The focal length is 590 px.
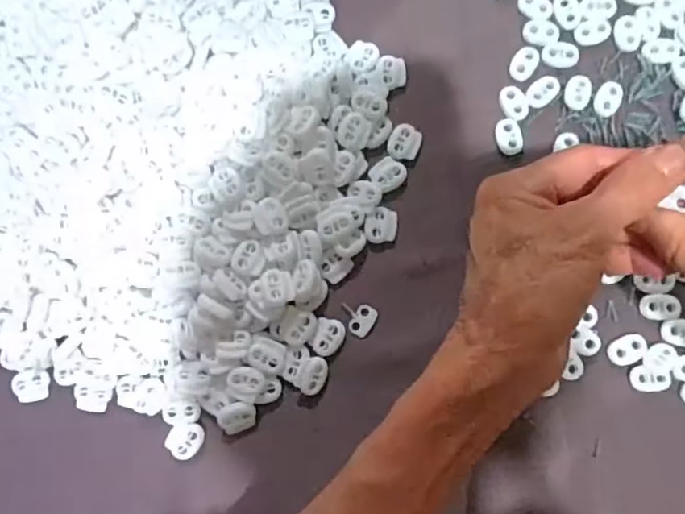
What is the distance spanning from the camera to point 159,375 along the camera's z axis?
34.7cm

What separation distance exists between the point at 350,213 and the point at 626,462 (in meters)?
0.213

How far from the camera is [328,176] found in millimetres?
348

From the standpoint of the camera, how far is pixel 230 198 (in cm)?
34.5

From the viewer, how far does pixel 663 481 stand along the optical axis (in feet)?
1.113

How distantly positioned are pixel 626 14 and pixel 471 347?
261mm

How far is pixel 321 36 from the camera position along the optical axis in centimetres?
37.2

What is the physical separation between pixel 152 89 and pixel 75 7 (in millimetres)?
66

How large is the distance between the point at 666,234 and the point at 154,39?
290 mm

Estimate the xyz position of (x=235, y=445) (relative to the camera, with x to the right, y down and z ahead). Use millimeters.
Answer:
(-63, 111, 350)

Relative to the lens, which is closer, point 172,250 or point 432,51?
point 172,250

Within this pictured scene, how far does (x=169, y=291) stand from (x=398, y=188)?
0.148 metres

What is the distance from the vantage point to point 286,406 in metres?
0.351

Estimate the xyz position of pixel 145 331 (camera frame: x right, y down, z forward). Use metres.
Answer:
(-0.113, 0.043, 0.341)

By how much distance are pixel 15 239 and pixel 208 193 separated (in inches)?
4.51

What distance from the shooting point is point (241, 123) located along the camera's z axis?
0.339 m

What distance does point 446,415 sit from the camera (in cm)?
23.0

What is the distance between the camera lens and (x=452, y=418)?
23.1 cm

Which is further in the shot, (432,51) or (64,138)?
(432,51)

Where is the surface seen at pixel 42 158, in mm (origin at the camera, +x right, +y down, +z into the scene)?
(-174, -57, 344)
